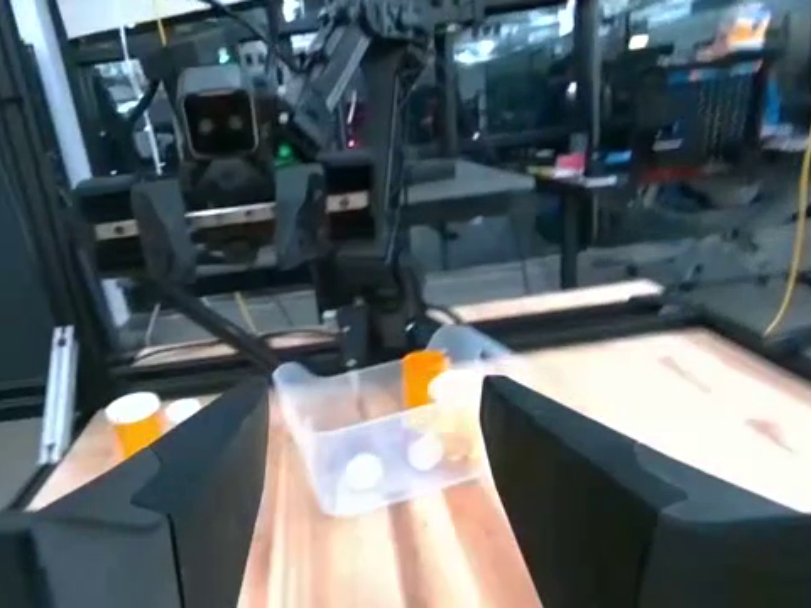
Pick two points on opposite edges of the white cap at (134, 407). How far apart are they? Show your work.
Real size ≈ 4.8 cm
Endpoints: (105, 415), (159, 401)
Size in pixels = √((159 - 105)² + (415 - 401)²) = 56 px
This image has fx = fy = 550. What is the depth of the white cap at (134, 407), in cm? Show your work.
Distance = focal length · real size / size in pixels = 550 · 4.8 / 56 = 47.1 cm
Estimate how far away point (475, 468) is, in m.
0.440
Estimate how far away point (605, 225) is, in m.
3.521
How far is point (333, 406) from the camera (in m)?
0.572
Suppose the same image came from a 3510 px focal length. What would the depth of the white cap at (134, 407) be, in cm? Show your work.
Distance = focal length · real size / size in pixels = 3510 · 4.8 / 56 = 300.9 cm
